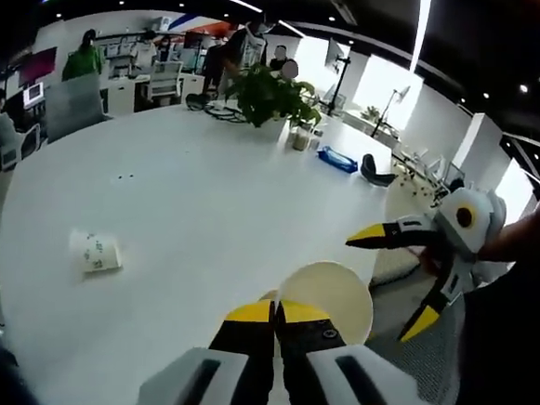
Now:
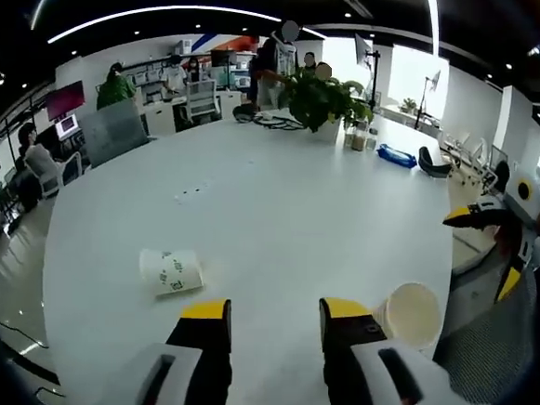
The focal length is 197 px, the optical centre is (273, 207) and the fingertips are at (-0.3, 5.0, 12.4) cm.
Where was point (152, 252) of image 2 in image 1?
[80, 232]
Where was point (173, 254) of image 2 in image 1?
[96, 235]
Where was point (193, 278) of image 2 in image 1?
[111, 258]
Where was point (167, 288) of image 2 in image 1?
[90, 266]
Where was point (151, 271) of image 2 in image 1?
[77, 250]
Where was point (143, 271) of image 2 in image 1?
[72, 250]
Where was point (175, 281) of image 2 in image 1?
[96, 260]
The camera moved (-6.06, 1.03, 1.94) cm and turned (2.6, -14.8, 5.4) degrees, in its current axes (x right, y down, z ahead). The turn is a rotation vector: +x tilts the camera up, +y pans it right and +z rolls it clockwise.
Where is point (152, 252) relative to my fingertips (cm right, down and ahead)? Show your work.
Same point in image 1: (80, 232)
Lens distortion: too large to triangulate
Depth ≈ 23.0 cm
Right of the camera ≈ -16.7 cm
Down from the camera ≈ 6.1 cm
From the fingertips = (right, down, depth) - fingertips = (-16.7, 6.1, 23.0) - (-0.3, 5.0, 12.4) = (-16.4, 1.1, 10.6) cm
Between the fingers? no
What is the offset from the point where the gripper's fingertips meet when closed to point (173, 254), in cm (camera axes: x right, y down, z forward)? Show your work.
Same point in image 1: (96, 235)
Lens distortion: too large to triangulate
Depth ≈ 24.0 cm
Right of the camera ≈ -13.7 cm
Down from the camera ≈ 6.4 cm
From the fingertips = (right, down, depth) - fingertips = (-13.7, 6.4, 24.0) - (-0.3, 5.0, 12.4) = (-13.4, 1.4, 11.6) cm
Between the fingers? no
